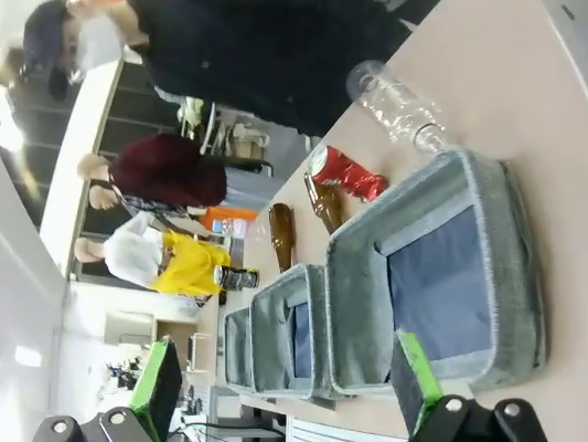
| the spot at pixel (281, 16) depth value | 76.9 cm |
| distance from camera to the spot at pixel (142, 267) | 258.7 cm |
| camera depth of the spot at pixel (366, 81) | 69.2 cm |
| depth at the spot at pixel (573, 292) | 29.7 cm |
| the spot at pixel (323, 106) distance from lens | 93.2 cm |
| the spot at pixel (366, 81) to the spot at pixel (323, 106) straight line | 24.8 cm |
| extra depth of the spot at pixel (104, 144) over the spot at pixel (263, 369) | 373.5 cm |
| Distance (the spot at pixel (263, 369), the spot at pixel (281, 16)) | 74.8 cm |
